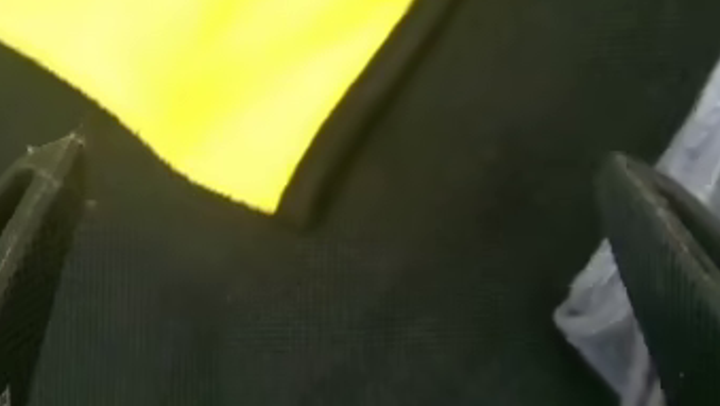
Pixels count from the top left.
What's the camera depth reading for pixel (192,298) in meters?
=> 0.191 m
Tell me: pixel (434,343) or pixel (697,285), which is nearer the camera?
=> Pixel (697,285)
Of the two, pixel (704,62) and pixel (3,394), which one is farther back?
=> Pixel (704,62)
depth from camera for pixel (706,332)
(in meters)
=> 0.096 m
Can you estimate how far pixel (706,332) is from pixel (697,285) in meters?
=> 0.006 m
